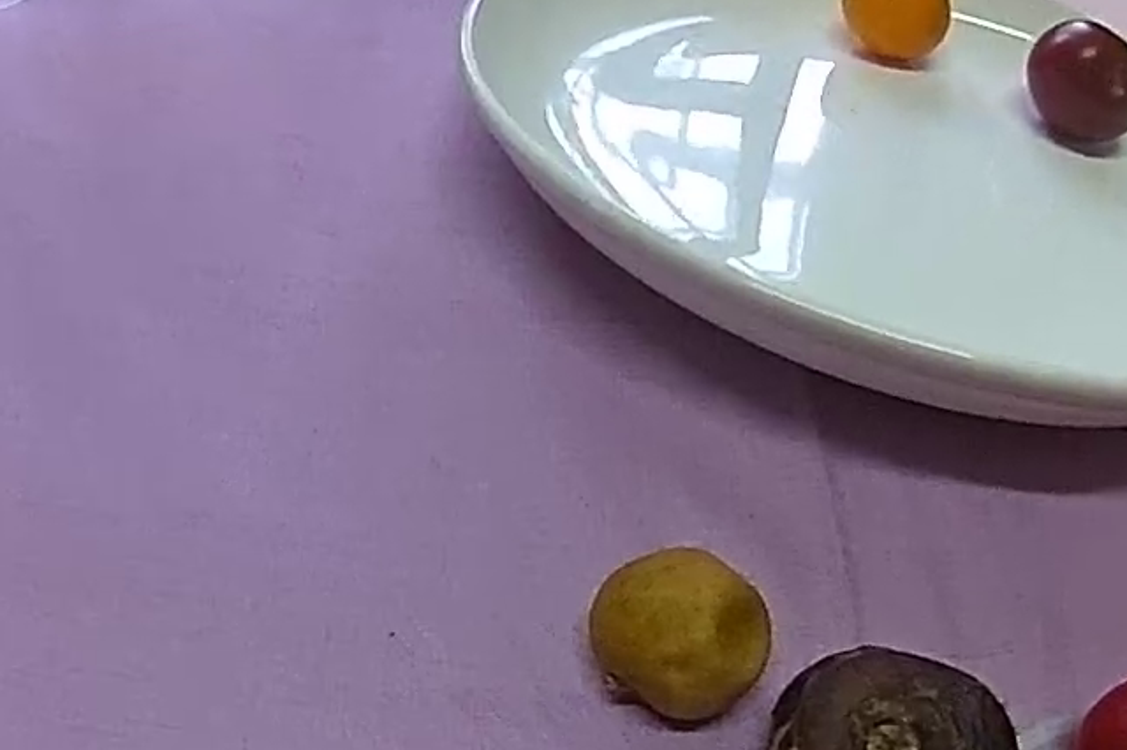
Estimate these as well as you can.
The yellow-green fruit @ column 678, row 634 has a width of 1.1 inches.
Of the white plate @ column 893, row 229 and the small orange tomato @ column 893, row 6, the one farther from the camera is the small orange tomato.
A string stretched from the white plate @ column 893, row 229 to the yellow-green fruit @ column 678, row 634 would measure 6.1 inches.
